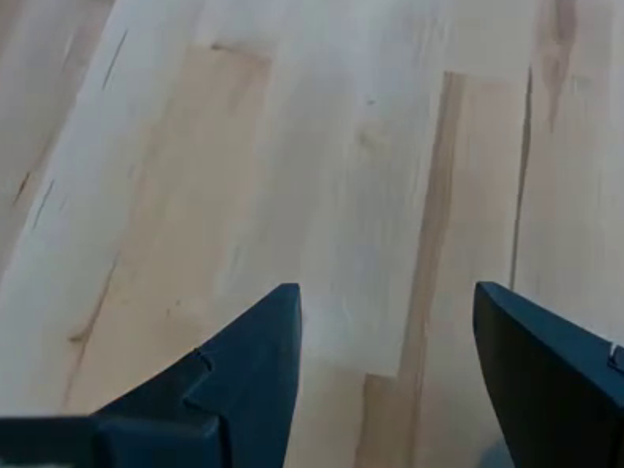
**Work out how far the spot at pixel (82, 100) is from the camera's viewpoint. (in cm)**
26.0 cm from the camera.

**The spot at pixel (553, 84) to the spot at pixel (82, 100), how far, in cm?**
~23.8 cm

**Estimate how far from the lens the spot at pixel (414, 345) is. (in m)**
About 0.224 m.

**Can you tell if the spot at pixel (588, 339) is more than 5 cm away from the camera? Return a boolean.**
True

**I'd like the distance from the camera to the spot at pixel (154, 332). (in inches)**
9.0 in or so.

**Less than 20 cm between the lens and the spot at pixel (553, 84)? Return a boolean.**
False

